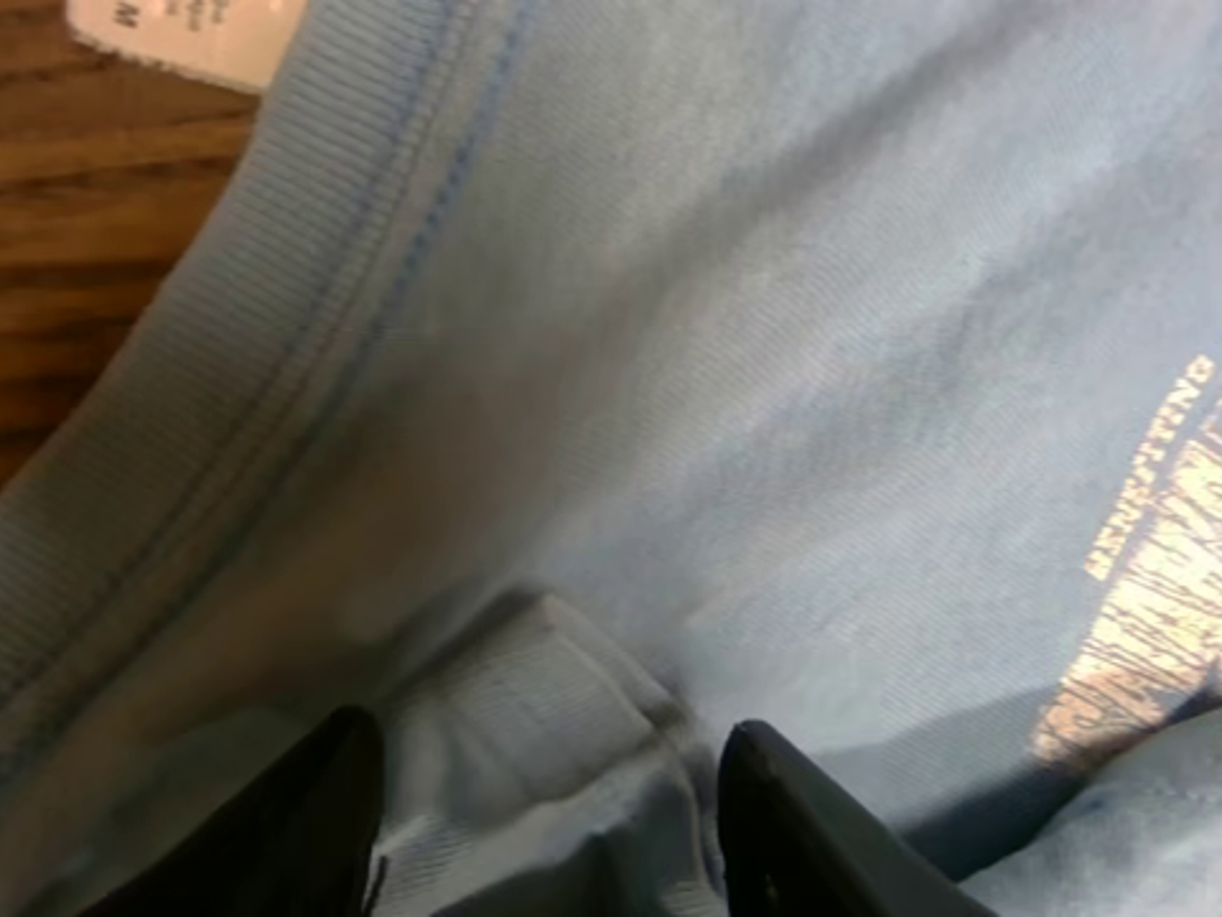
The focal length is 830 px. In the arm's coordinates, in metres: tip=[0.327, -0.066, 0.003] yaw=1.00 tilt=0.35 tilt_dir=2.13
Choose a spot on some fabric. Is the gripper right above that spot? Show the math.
Fabric: at (790, 327)
Going straight down, the gripper lands at: (541, 725)
Offset right in the picture ≈ 0.032 m
Offset up in the picture ≈ 0.049 m
Picture right, in the arm's axes = (cos(yaw), sin(yaw)) = (cos(1.00), sin(1.00)) = (0.540, 0.841)
Picture up, in the arm's axes = (-sin(yaw), cos(yaw)) = (-0.841, 0.540)
Move = offset right · picture right + offset up · picture up = 0.032 · (0.540, 0.841) + 0.049 · (-0.841, 0.540) = (-0.024, 0.053) m
Goal = tip + move = (0.327, -0.066) + (-0.024, 0.053) = (0.303, -0.013) m
Length of the move = √((-0.024)² + 0.053²) = 0.058 m
Lined up (within 0.02 m)? 0.058 ≥ 0.02, so no
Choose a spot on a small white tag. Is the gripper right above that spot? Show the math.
Small white tag: at (217, 39)
Going straight down, the gripper lands at: (541, 725)
Offset right in the picture ≈ -0.036 m
Offset up in the picture ≈ 0.080 m
Picture right, in the arm's axes = (cos(yaw), sin(yaw)) = (cos(1.00), sin(1.00)) = (0.540, 0.841)
Picture up, in the arm's axes = (-sin(yaw), cos(yaw)) = (-0.841, 0.540)
Move = offset right · picture right + offset up · picture up = -0.036 · (0.540, 0.841) + 0.080 · (-0.841, 0.540) = (-0.087, 0.013) m
Goal = tip + move = (0.327, -0.066) + (-0.087, 0.013) = (0.240, -0.053) m
Length of the move = √((-0.087)² + 0.013²) = 0.088 m
Lined up (within 0.02 m)? 0.088 ≥ 0.02, so no
